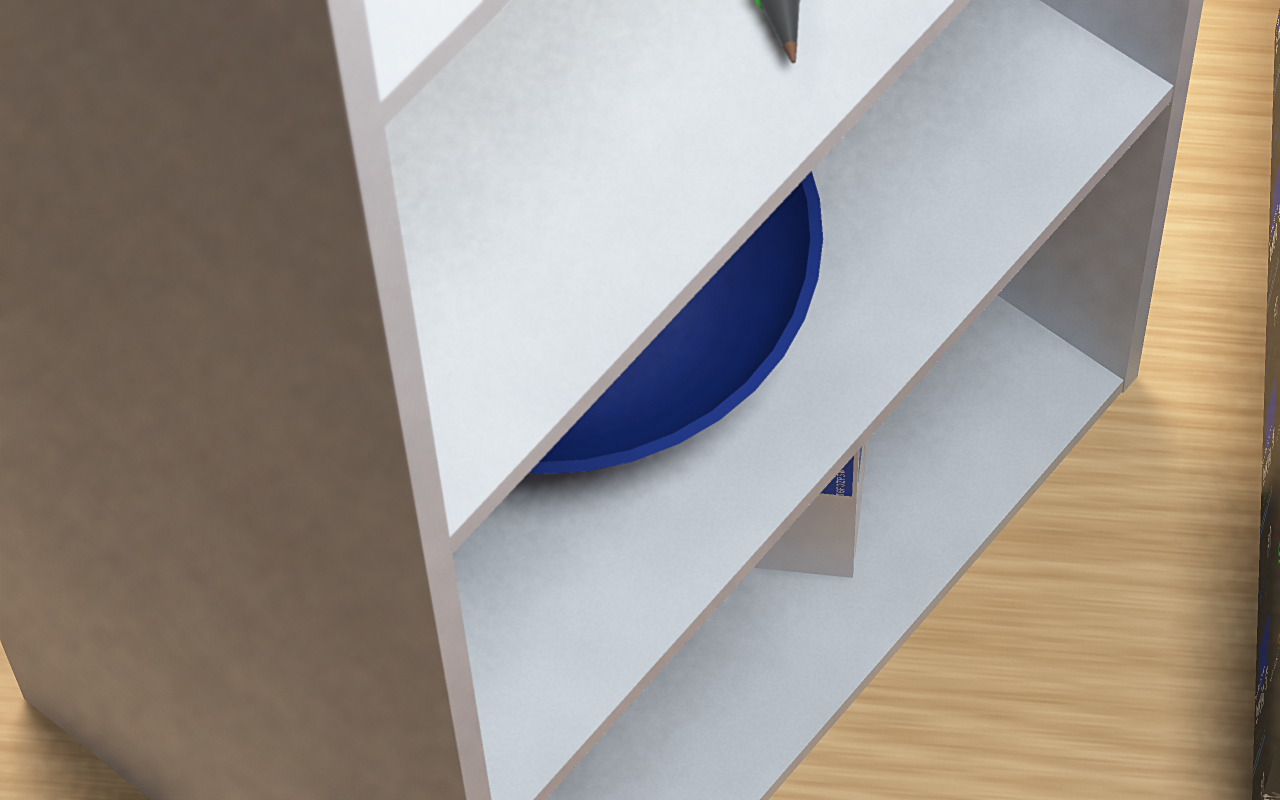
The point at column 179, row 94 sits 621 millimeters from the camera.
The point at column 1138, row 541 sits 1049 millimeters from the camera.
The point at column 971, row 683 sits 1030 millimeters from the camera.
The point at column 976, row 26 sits 946 millimeters from the camera.
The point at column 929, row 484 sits 1051 millimeters from the camera.
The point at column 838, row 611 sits 1033 millimeters from the camera.
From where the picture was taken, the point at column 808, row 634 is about 1030 millimeters away.
